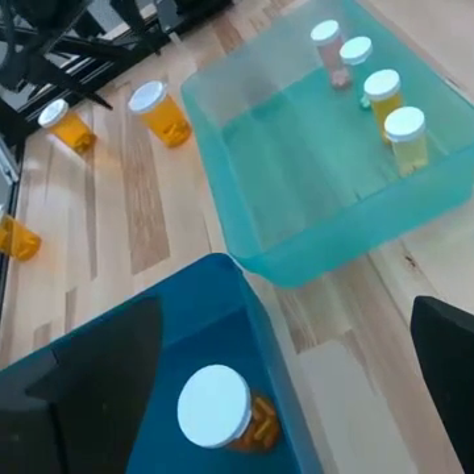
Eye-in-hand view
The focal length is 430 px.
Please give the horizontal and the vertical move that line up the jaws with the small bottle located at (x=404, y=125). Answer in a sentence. The planar move that aligns the end effector with the small bottle located at (x=404, y=125) is 99mm to the right and 28mm up.
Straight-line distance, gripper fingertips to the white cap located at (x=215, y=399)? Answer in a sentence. Measured at the fingertips, my distance to the white cap located at (x=215, y=399) is 159mm.
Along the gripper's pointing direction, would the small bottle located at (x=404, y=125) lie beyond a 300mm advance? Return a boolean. false
